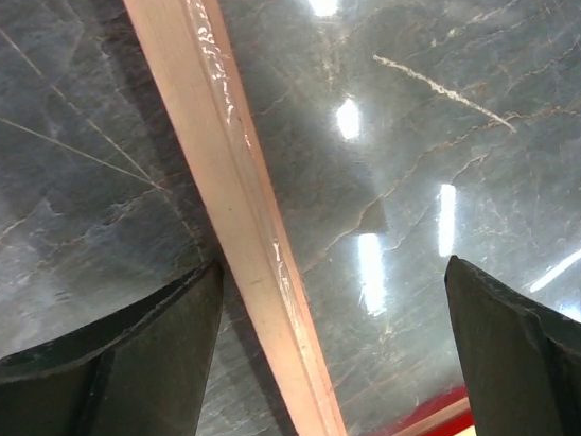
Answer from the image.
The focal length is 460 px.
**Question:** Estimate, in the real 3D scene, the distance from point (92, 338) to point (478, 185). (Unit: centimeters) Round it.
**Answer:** 14 cm

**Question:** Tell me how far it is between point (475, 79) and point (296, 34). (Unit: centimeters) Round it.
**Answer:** 7 cm

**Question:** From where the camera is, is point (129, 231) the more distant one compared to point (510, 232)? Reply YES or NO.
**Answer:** NO

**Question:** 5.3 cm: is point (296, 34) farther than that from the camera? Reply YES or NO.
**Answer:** YES

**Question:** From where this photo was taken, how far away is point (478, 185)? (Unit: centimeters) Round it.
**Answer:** 17 cm

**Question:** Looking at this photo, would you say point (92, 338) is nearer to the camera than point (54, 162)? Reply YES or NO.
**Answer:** YES

